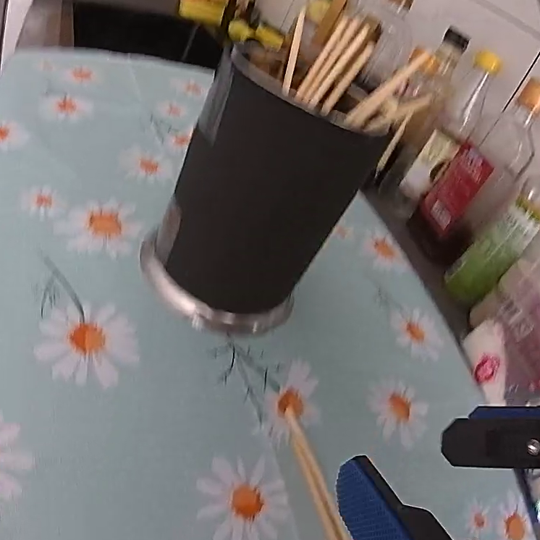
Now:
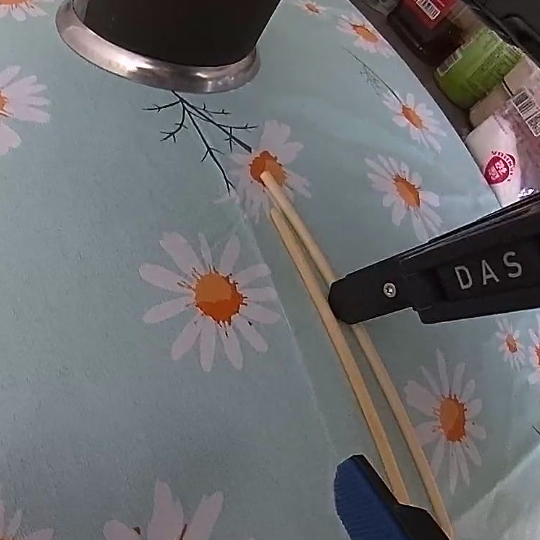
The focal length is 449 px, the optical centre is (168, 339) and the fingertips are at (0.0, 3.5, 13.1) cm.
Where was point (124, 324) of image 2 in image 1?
[184, 518]
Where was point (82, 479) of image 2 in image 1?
out of view
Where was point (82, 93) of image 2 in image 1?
[161, 337]
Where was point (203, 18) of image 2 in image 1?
[254, 283]
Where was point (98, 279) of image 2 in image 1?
[169, 487]
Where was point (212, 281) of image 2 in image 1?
[244, 491]
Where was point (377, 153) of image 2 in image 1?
[379, 376]
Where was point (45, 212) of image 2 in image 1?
[136, 436]
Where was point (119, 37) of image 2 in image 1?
[190, 287]
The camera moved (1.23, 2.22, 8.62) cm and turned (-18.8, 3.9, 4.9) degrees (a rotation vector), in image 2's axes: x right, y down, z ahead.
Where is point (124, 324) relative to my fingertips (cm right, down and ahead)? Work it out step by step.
Same point in image 1: (184, 518)
Lens distortion: too large to triangulate
Estimated depth: about 15.1 cm
Right of the camera = (x - centre x) * depth / focal length = (124 - 168) * 15.1 / 449 = -1.5 cm
Down from the camera = (y - centre y) * depth / focal length = (324 - 339) * 15.1 / 449 = -0.5 cm
Offset = (right, down, depth) - fingertips = (-1.5, -0.5, 15.1) - (0.0, 3.5, 13.1) = (-1.5, -4.0, 2.0) cm
Between the fingers? no
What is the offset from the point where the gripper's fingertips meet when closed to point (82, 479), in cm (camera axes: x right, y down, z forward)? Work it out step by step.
Same point in image 1: out of view, so can't triangulate
Estimated depth: about 13.1 cm
Right of the camera: about -2.6 cm
Down from the camera: about 4.3 cm
Offset = (right, down, depth) - fingertips = (-2.6, 4.3, 13.1) - (0.0, 3.5, 13.1) = (-2.6, 0.8, 0.0) cm
Between the fingers? maybe
